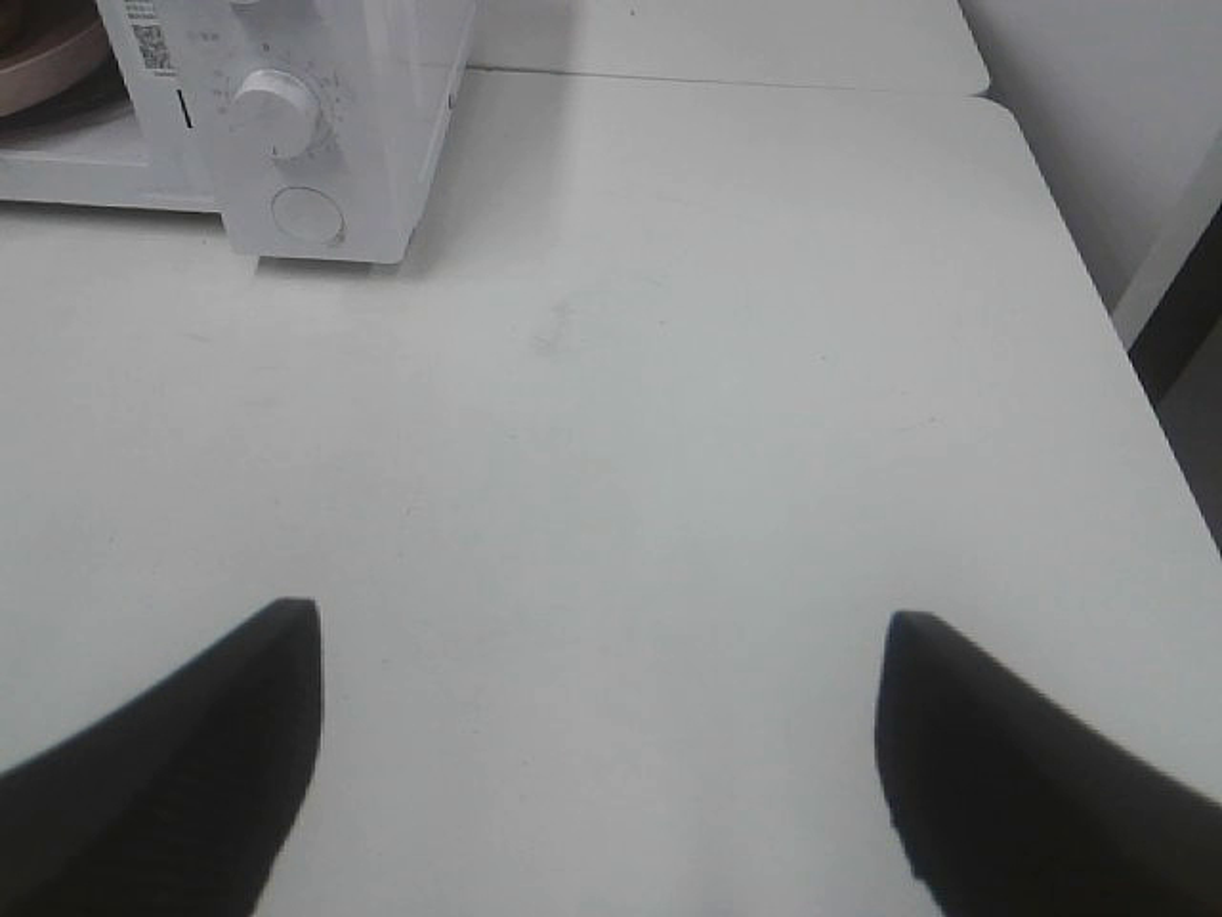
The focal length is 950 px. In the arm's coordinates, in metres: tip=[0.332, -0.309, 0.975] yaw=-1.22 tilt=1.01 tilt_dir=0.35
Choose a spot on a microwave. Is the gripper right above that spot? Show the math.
Microwave: pixel (287, 115)
Where the gripper would land: below the picture
Error right in the picture ~ -0.141 m
Error up in the picture ~ 0.332 m
Picture right, in the arm's axes = (cos(yaw), sin(yaw)) = (cos(-1.22), sin(-1.22)) = (0.344, -0.939)
Picture up, in the arm's axes = (-sin(yaw), cos(yaw)) = (0.939, 0.344)
Move = error right * picture right + error up * picture up = -0.141 * (0.344, -0.939) + 0.332 * (0.939, 0.344) = (0.263, 0.247) m
Target = tip + move = (0.332, -0.309) + (0.263, 0.247) = (0.595, -0.062) m
Distance to move = sqrt(0.263**2 + 0.247**2) = 0.361 m
Lined up (within 0.02 m)? 0.361 >= 0.02, so no
